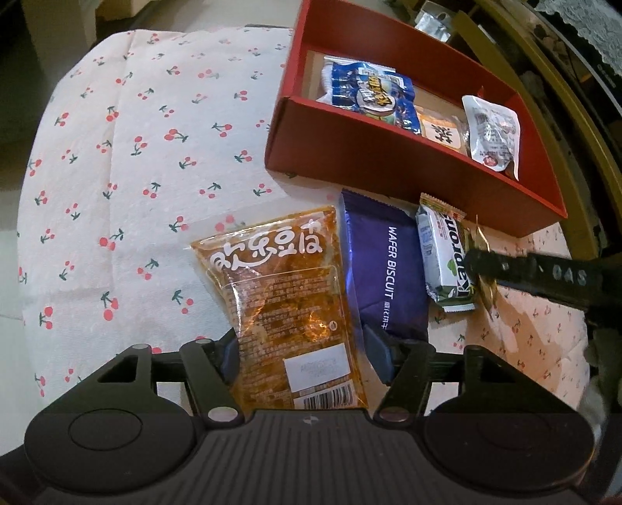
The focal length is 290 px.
What distance is the blue packet at <372, 96> from the camera at? Reply in plain English. -> Roughly 7.3 inches from the viewpoint.
How far is the gold foil packet at <486, 287> located from the blue packet at <372, 96>? Reply in plain English. -> Around 6.5 inches, point to point.
Where along the depth axis is the red box at <389, 170>, counting from the camera? Reply in plain English. -> 7.3 inches or so.
how far behind the gold foil packet at <486, 287>, depth-wise, is pixel <408, 203>? Reply in plain English. -> Pixel <408, 203> is farther by 1.4 inches.
Depth of the white-green wafer bar at <446, 255> from the viewer? Reply in plain English. -> It's 7.4 inches away.
I want to know how far the cherry-print tablecloth at <136, 155> is from the camera. Reply in plain English. -> The cherry-print tablecloth at <136, 155> sits about 6.6 inches away.
Which is the far one, the purple wafer biscuit pack at <389, 272> or the orange-brown snack packet at <287, 310>? Reply in plain English. -> The purple wafer biscuit pack sits farther back.
how far pixel <482, 256> from the orange-brown snack packet at <287, 310>
Reply in plain English. -> Around 5.5 inches, point to point.
